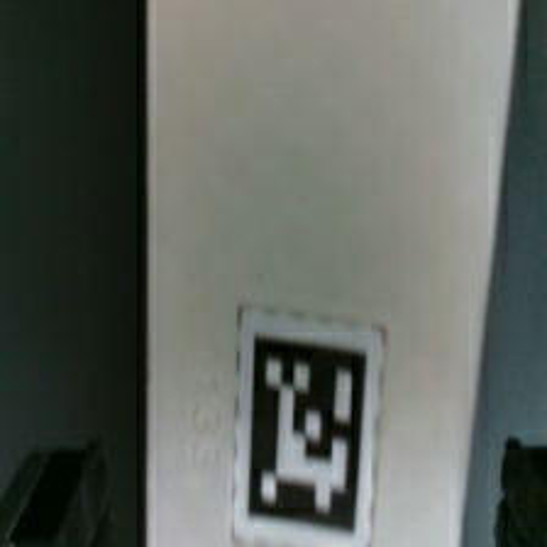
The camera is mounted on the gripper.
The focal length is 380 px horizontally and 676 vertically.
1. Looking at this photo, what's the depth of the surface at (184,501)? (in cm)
7.0 centimetres
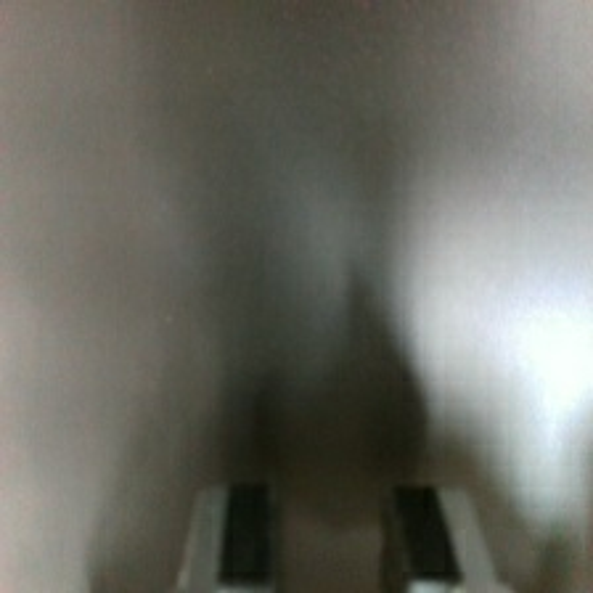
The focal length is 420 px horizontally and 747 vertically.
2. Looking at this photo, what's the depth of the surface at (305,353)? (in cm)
8.1 centimetres
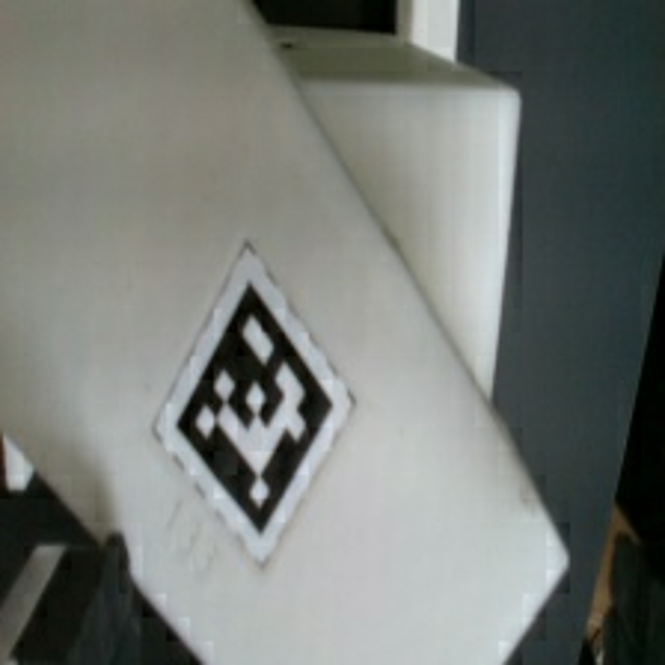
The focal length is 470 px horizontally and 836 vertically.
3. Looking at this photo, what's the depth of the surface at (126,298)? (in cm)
7.8 centimetres
